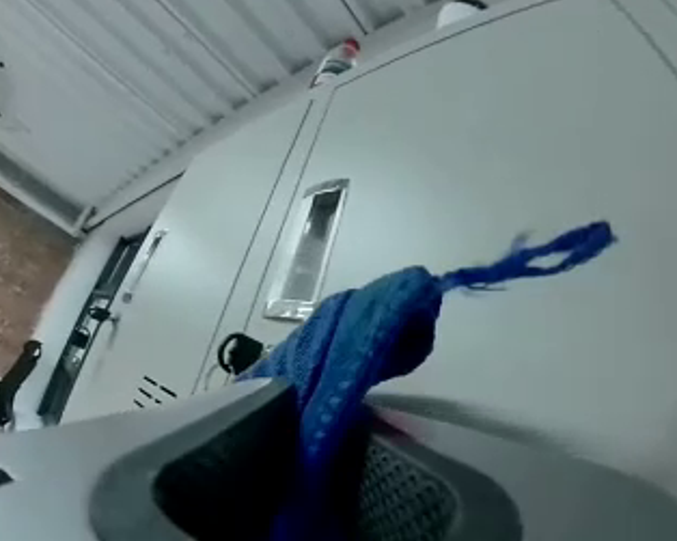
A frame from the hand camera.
Operator: distance from camera to point (436, 246) (cm)? Tell me briefly.
Robot: Seen from the camera, point (436, 246) lies at a depth of 15.6 centimeters.
Operator: Could you estimate how far point (324, 132) is from the camera (cm)? Tell me briefly.
Robot: The distance from the camera to point (324, 132) is 27.7 centimeters.
Operator: Which is the far one, point (546, 373) or point (72, 317)? Tell me briefly.
Robot: Between point (546, 373) and point (72, 317), the object deeper in the scene is point (72, 317).
Operator: Quick one: depth of point (111, 128) (cm)? Tell me briefly.
Robot: Relative to the camera, point (111, 128) sits at a depth of 205.0 centimeters.
Operator: Depth comparison between point (268, 171) and point (507, 240): which is farther? Tell me briefly.
Robot: In this photo, of point (268, 171) and point (507, 240), the more distant one is point (268, 171).
Operator: Tell me the distance between point (436, 246) and point (324, 132). (Unit: cm) Tell me briefly.
Robot: Going straight from point (436, 246) to point (324, 132) covers 17.6 centimeters.
